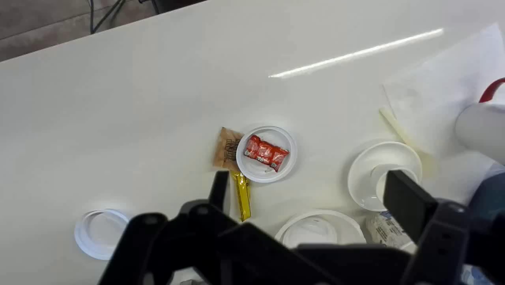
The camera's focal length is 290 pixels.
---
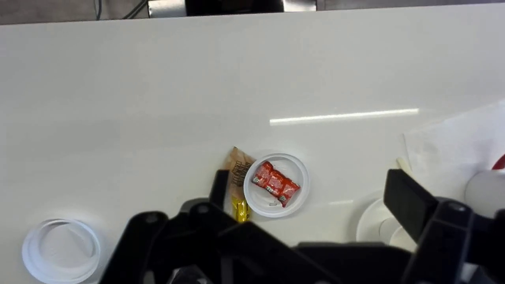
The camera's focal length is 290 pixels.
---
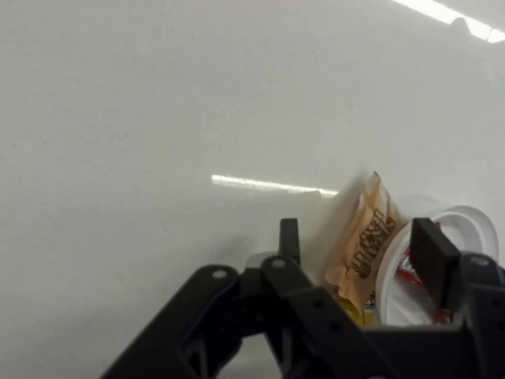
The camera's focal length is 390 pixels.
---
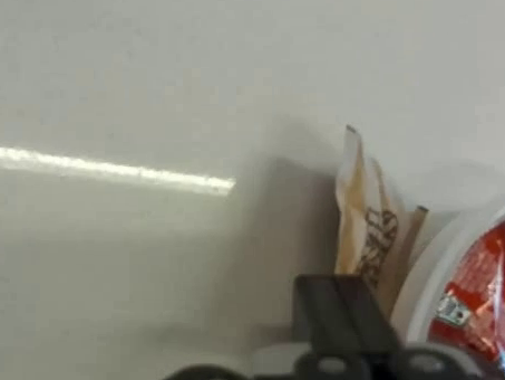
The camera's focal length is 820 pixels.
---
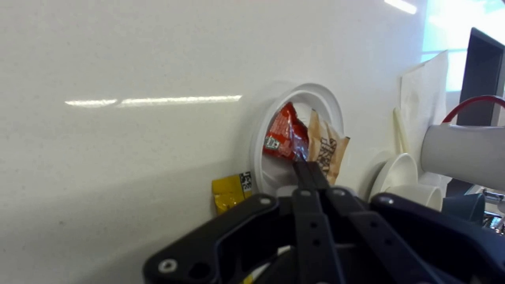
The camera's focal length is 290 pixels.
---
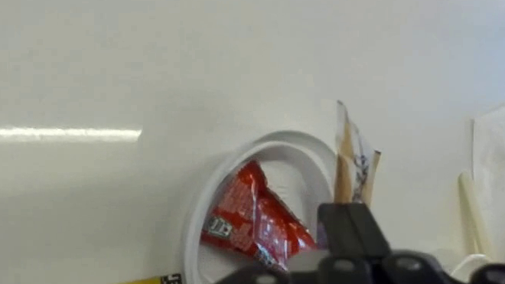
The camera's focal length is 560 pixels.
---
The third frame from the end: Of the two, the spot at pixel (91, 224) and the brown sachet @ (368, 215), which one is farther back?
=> the brown sachet @ (368, 215)
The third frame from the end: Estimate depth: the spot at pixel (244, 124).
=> around 18.3 cm
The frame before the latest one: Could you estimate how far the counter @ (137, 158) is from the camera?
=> around 13.1 cm
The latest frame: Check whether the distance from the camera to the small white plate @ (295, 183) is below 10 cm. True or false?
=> false
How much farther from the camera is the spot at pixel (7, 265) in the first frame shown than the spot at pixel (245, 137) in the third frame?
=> 33.0 cm
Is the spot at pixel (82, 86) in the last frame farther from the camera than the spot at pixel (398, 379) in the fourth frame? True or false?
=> true
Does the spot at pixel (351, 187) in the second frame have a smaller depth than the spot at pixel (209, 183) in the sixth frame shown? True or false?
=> false
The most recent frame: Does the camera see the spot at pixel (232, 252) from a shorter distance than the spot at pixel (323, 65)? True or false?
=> true
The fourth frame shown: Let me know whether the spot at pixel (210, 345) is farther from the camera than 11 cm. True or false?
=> true
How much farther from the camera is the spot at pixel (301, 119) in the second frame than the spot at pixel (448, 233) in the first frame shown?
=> 30.7 cm
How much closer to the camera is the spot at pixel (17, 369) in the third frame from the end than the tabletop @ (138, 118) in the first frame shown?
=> 26.9 cm
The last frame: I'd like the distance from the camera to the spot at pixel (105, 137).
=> around 18.1 cm
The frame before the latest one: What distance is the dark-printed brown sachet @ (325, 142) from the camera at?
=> around 19.6 cm
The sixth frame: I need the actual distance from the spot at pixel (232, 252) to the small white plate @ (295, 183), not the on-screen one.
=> around 4.3 cm
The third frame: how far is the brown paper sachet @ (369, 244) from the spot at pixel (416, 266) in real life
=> around 3.3 cm
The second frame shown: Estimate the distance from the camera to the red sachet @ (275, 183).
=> around 39.1 cm
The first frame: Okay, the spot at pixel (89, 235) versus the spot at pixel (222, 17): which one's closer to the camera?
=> the spot at pixel (222, 17)
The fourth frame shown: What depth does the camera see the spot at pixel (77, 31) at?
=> around 15.8 cm
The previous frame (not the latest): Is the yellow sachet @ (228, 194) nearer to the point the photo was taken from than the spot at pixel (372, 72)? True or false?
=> true
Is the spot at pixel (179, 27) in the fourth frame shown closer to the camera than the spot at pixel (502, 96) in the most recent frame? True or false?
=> true
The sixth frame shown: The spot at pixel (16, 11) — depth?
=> around 16.0 cm
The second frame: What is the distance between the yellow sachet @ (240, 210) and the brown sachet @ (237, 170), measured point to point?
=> around 5.5 cm
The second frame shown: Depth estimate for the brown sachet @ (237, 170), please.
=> around 38.9 cm
